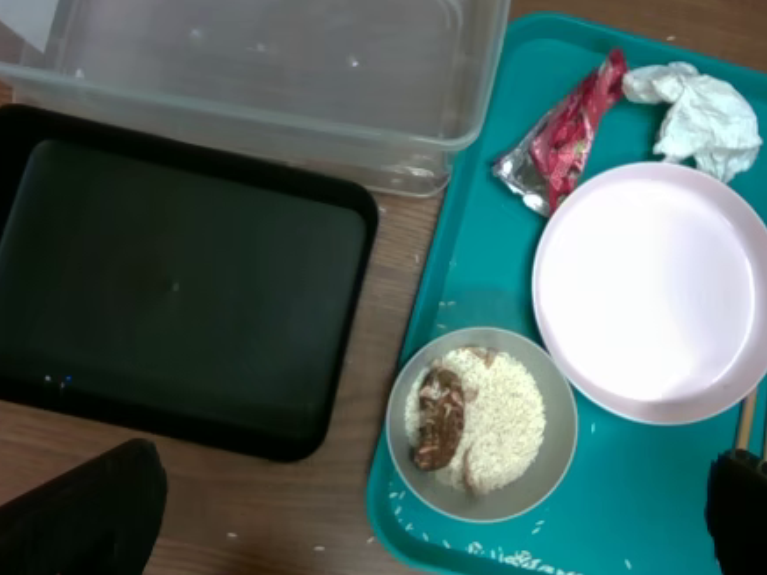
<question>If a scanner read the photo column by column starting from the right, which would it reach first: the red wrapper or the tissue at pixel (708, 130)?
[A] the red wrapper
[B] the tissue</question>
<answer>[B] the tissue</answer>
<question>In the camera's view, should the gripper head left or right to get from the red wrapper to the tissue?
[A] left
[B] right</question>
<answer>[B] right</answer>
